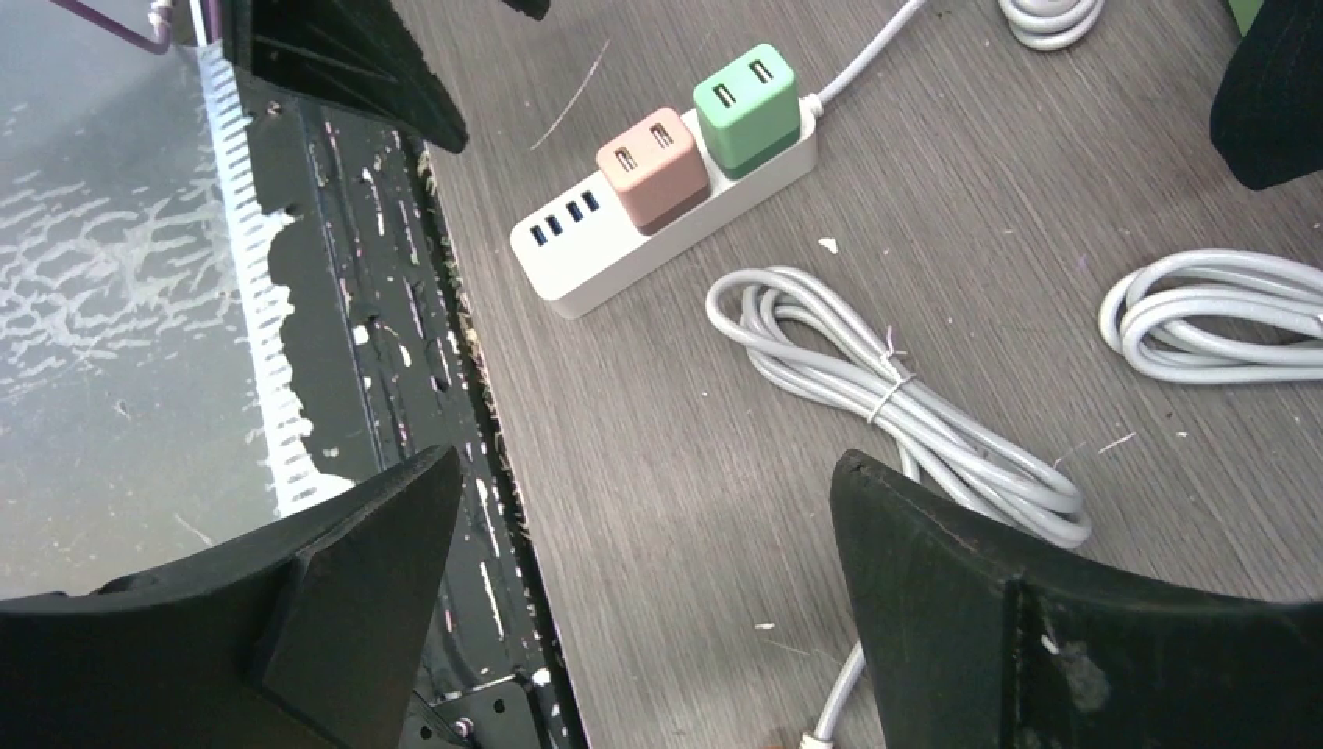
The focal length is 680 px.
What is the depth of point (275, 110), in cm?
43.6
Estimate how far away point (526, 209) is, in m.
0.380
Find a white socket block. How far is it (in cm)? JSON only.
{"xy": [590, 258], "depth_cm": 33.0}
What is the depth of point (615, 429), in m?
0.340
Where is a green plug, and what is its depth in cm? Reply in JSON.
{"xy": [746, 100], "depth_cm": 27.7}
